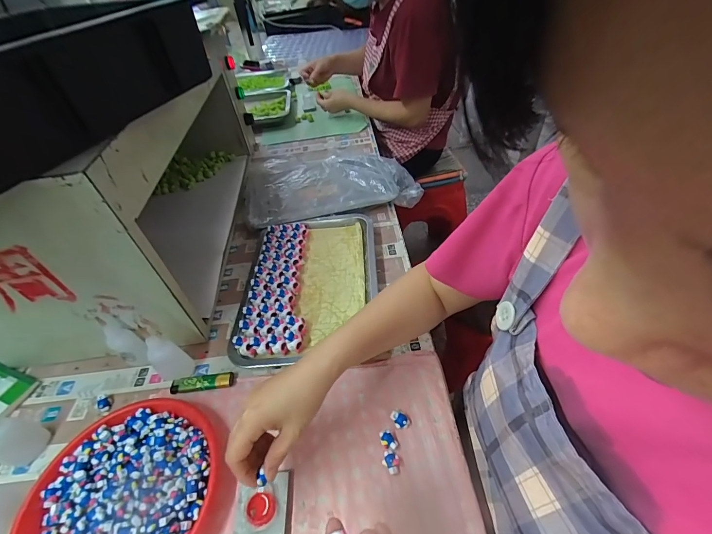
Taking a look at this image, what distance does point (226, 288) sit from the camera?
57.6 cm

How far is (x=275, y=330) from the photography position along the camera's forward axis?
0.47 meters

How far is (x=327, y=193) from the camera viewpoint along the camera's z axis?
0.67 m

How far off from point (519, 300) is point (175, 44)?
0.55m

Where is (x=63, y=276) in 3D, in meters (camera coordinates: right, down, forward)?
(-0.336, 0.011, 0.392)

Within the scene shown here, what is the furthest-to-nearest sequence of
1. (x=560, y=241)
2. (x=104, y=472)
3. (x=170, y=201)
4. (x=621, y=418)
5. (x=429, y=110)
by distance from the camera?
(x=429, y=110), (x=170, y=201), (x=104, y=472), (x=560, y=241), (x=621, y=418)

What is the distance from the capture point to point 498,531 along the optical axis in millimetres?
325

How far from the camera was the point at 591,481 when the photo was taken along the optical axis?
0.633 feet

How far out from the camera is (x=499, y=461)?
0.27 m

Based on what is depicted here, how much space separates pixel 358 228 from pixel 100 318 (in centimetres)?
40.0

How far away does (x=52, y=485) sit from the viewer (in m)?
0.36

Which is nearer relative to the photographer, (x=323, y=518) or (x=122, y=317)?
(x=323, y=518)

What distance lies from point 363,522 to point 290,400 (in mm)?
140

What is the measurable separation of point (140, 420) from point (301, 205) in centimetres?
41.7

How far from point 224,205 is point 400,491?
64.4cm

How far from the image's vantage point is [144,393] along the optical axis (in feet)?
1.48

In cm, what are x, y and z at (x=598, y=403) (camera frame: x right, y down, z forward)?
(14.7, 8.3, 20.7)

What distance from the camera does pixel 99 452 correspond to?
38.0 cm

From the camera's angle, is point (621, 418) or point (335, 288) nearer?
point (621, 418)

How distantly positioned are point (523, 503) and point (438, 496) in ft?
0.40

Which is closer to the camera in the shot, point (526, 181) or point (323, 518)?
point (526, 181)

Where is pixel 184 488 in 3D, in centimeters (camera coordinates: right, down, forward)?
(-17.4, 22.4, 34.5)

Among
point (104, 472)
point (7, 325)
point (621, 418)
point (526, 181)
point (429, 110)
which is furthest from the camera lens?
point (429, 110)
